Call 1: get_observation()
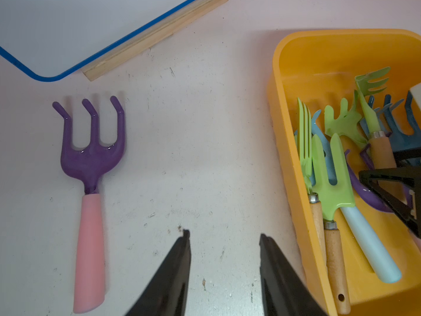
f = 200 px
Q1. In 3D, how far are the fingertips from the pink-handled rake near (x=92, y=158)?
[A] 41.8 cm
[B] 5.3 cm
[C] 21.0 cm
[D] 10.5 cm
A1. C

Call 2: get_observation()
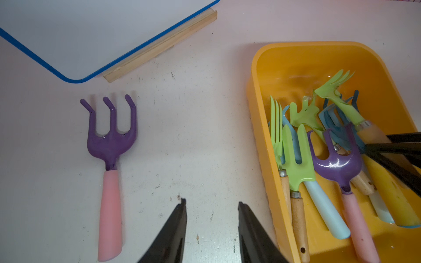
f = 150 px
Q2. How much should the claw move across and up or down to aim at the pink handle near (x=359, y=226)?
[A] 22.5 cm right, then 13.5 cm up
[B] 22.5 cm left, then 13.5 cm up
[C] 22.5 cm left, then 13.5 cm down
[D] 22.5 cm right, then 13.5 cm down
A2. D

